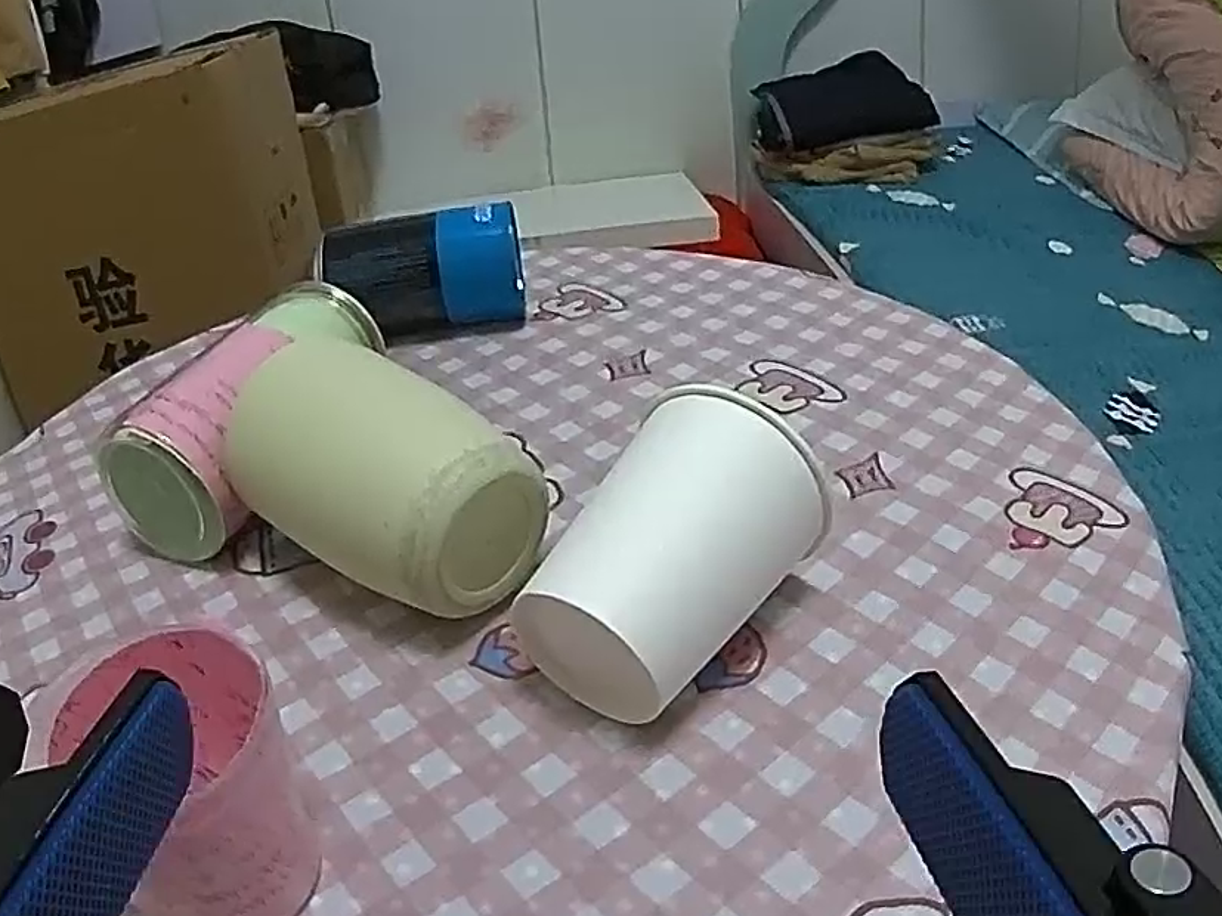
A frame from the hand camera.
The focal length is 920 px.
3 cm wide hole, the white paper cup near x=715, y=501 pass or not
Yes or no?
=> No
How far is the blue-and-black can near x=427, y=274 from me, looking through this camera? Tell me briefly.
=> 48.2 cm.
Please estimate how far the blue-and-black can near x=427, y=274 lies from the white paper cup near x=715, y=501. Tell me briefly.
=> My estimate is 27.0 cm.
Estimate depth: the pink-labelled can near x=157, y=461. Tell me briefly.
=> 32.8 cm or so.
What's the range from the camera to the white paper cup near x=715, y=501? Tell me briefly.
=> Its depth is about 25.7 cm.
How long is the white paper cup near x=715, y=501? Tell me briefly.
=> Maybe 10.4 cm.
